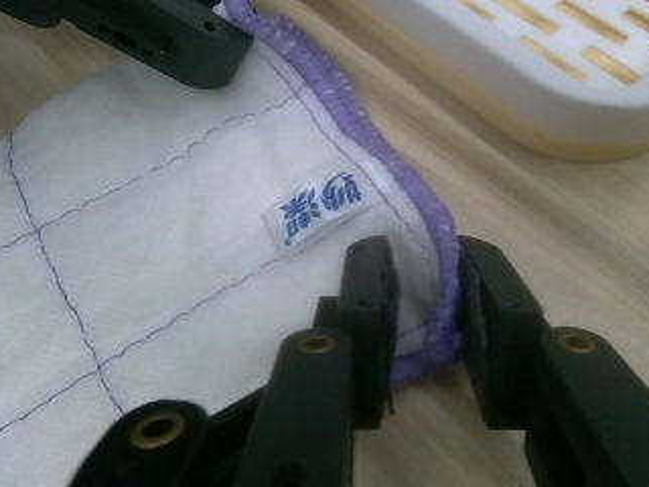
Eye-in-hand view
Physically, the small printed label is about twenty-three millimetres in length.
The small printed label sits ninety-six millimetres from the camera.
